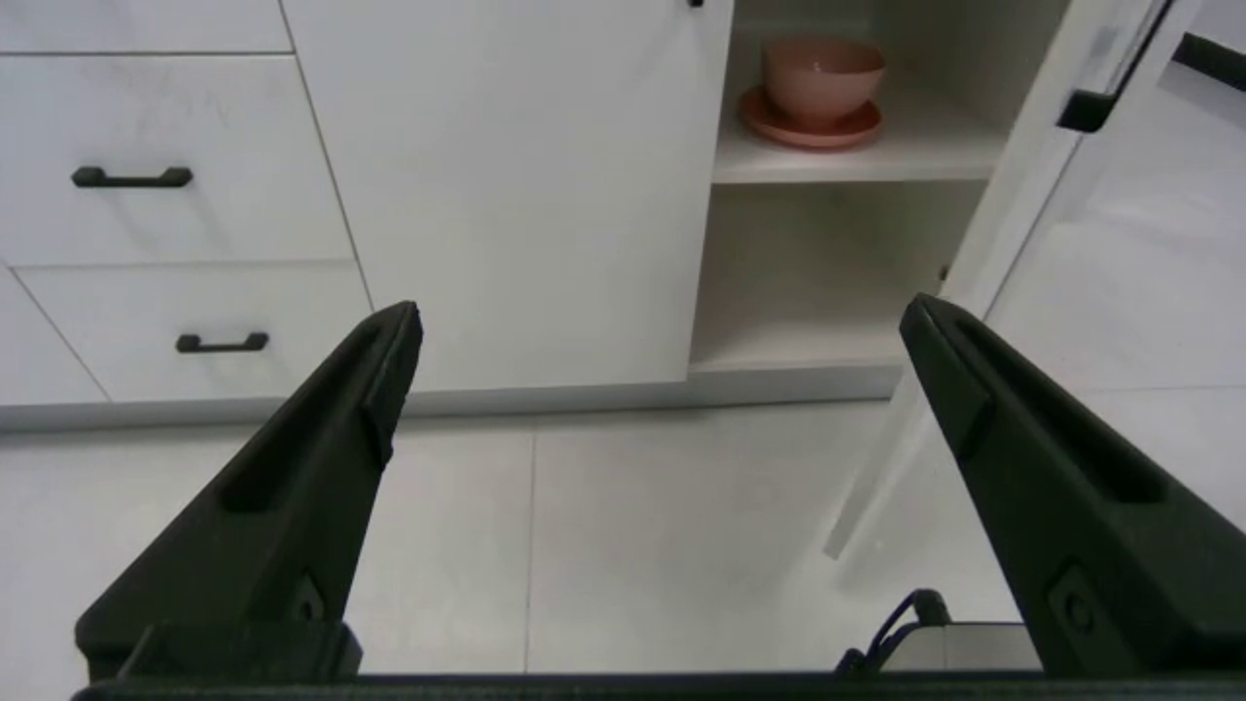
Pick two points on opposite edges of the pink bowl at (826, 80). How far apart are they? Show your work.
Physical size ≈ 12.9 cm
Opposite edges: (764, 80), (879, 80)
Size in the image = 879 - 764 = 115 px
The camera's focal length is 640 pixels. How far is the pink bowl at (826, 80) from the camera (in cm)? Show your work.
Distance from the camera = focal length × physical size / size in the image = 640 × 12.9 / 115 = 71.8 cm
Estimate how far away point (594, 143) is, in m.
0.642
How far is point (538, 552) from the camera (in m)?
0.812
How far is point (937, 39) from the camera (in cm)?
89.3
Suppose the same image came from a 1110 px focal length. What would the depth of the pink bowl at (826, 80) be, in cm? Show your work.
Distance from the camera = focal length × physical size / size in the image = 1110 × 12.9 / 115 = 124.5 cm
